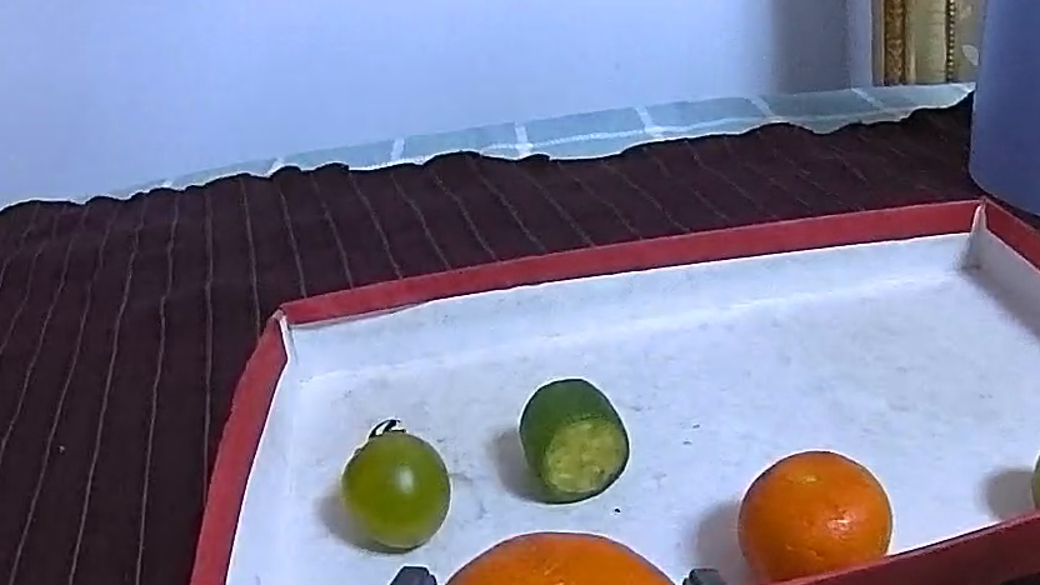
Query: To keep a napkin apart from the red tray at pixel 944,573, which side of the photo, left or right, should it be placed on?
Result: left
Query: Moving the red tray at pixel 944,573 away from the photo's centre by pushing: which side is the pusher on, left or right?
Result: left
